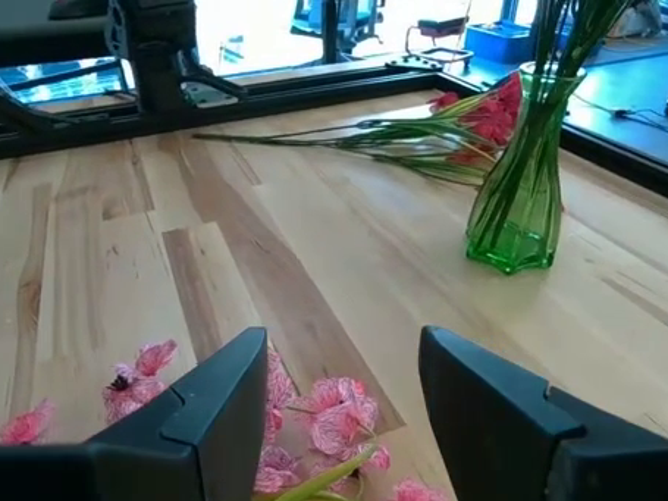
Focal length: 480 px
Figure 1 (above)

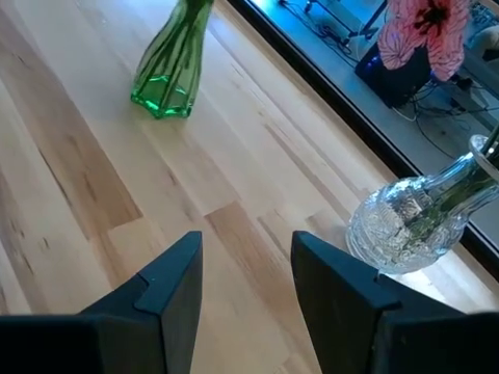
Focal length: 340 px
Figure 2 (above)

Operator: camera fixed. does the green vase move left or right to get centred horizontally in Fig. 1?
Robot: left
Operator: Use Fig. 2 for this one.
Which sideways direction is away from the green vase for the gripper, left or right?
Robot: right
